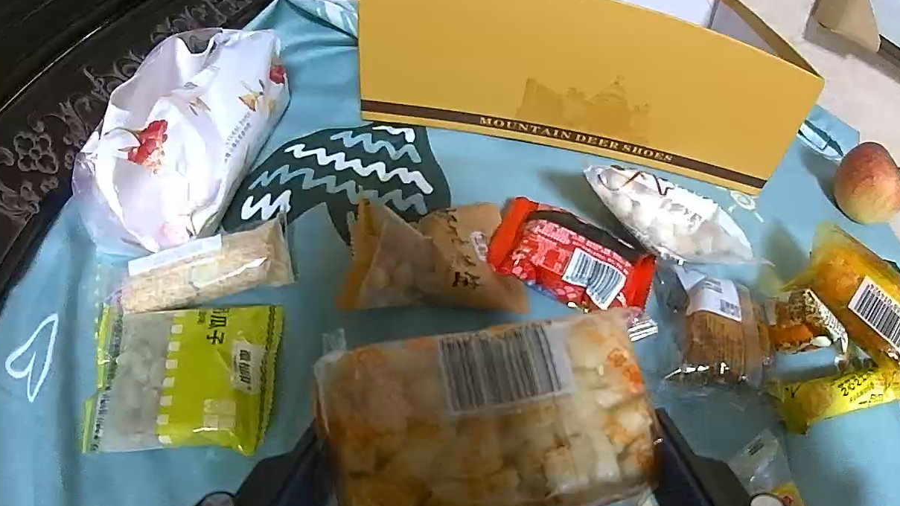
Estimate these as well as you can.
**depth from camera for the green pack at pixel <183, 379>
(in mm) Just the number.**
167

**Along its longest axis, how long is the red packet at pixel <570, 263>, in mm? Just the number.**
87

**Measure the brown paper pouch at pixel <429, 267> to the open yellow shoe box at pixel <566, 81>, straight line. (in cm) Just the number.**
16.5

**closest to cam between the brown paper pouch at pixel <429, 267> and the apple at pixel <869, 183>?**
brown paper pouch

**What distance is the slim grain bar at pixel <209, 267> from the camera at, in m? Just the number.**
0.205

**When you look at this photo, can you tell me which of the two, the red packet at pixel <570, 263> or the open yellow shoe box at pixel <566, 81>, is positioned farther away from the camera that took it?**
open yellow shoe box

